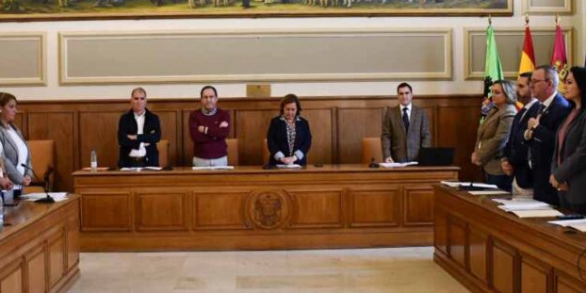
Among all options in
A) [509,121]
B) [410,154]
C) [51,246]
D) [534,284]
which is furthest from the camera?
[410,154]

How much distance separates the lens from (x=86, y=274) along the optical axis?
22.2ft

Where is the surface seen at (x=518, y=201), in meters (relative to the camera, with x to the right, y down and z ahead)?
(1.67, 0.40, 5.32)

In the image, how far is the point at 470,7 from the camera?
32.4ft

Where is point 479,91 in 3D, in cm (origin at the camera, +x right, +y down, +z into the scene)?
(260, -76, 997)

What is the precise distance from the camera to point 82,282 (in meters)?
6.45

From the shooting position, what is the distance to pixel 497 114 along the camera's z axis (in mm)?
6860

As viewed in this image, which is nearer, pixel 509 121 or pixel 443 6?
pixel 509 121

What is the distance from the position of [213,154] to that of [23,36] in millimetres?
3450

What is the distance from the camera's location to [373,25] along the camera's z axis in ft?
32.2

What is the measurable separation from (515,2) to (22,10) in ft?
22.2

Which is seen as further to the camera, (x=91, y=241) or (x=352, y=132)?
(x=352, y=132)

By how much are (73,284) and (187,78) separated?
4.10 metres

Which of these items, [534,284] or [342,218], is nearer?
[534,284]

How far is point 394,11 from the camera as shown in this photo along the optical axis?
9793 millimetres

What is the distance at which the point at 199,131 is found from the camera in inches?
323

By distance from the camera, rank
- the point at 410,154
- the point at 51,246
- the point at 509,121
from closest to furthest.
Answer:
the point at 51,246 < the point at 509,121 < the point at 410,154

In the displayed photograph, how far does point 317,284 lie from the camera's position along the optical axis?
6.24 m

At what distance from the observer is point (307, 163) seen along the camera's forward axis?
9.76m

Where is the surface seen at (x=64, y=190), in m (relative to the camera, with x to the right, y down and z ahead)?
(-3.11, 0.60, 9.86)

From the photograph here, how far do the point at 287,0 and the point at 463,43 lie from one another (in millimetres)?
2502

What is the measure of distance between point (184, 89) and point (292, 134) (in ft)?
7.30

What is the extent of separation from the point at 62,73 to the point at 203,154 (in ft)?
9.07
